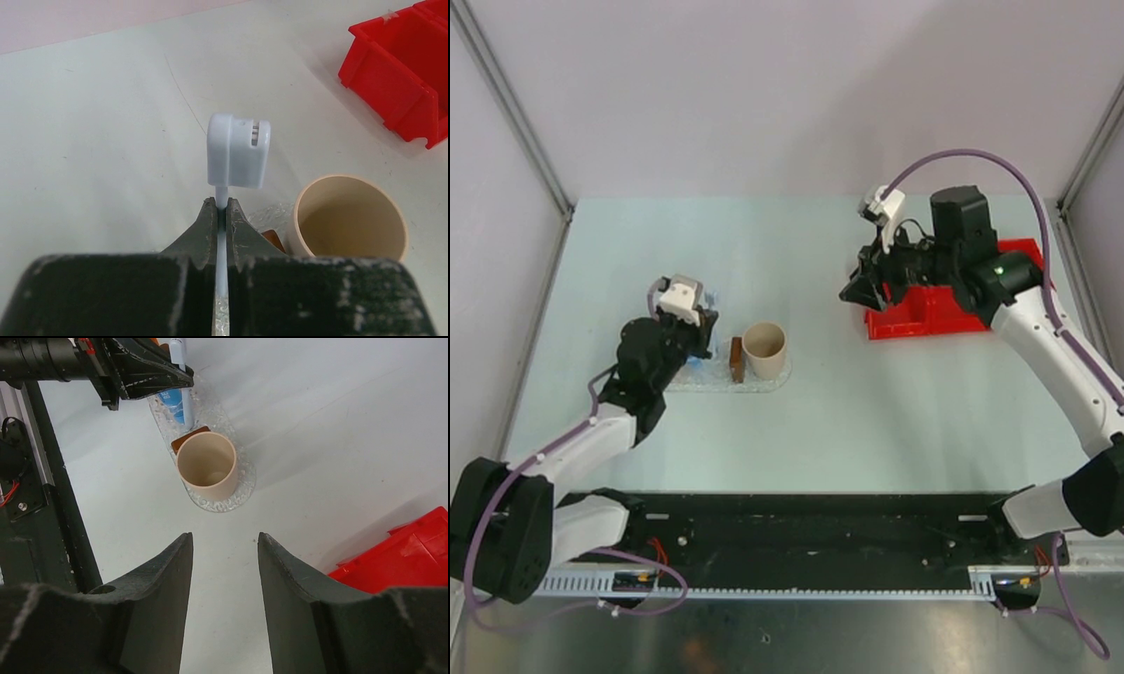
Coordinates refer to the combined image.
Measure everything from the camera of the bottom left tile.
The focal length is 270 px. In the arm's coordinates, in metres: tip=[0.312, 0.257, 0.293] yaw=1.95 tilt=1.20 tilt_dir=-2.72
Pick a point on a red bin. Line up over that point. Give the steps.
Red bin: at (400, 548)
Spot straight below the gripper: (247, 574)
Error right in the image ≈ 0.220 m
Error up in the image ≈ 0.031 m
Image right, in the arm's axes = (cos(yaw), sin(yaw)) = (cos(1.95), sin(1.95)) = (-0.370, 0.929)
Image up, in the arm's axes = (-sin(yaw), cos(yaw)) = (-0.929, -0.370)
Move = error right × image right + error up × image up = 0.220 × (-0.370, 0.929) + 0.031 × (-0.929, -0.370) = (-0.110, 0.193) m
Goal = tip + move = (0.312, 0.257) + (-0.110, 0.193) = (0.202, 0.450) m
Length of the move = √((-0.110)² + 0.193²) = 0.222 m
Lined up to begin with (within 0.02 m)? 0.222 ≥ 0.02, so no
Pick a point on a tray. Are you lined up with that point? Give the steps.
Tray: at (241, 488)
Spot straight below the gripper: (247, 574)
Error right in the image ≈ -0.005 m
Error up in the image ≈ 0.136 m
Image right, in the arm's axes = (cos(yaw), sin(yaw)) = (cos(1.95), sin(1.95)) = (-0.370, 0.929)
Image up, in the arm's axes = (-sin(yaw), cos(yaw)) = (-0.929, -0.370)
Move = error right × image right + error up × image up = -0.005 × (-0.370, 0.929) + 0.136 × (-0.929, -0.370) = (-0.124, -0.055) m
Goal = tip + move = (0.312, 0.257) + (-0.124, -0.055) = (0.188, 0.202) m
Length of the move = √((-0.124)² + (-0.055)²) = 0.136 m
Lined up (within 0.02 m)? 0.136 ≥ 0.02, so no
